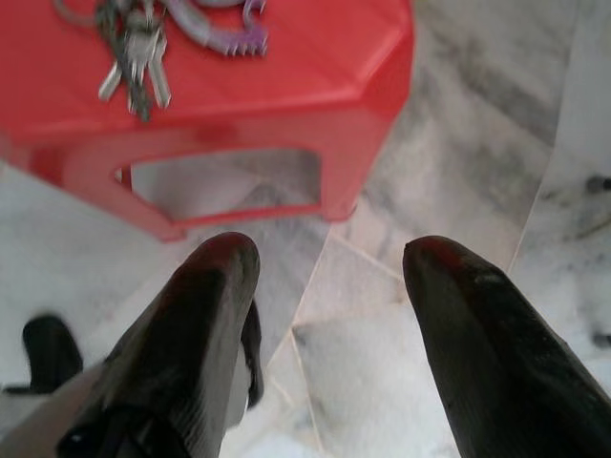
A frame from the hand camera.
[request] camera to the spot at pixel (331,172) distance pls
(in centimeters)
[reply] 32.3 cm
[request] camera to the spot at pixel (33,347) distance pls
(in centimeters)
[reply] 59.3 cm
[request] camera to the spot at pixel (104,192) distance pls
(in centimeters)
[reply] 31.1 cm
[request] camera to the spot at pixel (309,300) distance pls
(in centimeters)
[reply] 64.2 cm
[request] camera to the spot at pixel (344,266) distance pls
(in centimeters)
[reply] 64.9 cm
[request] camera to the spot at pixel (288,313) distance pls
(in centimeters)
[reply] 63.9 cm
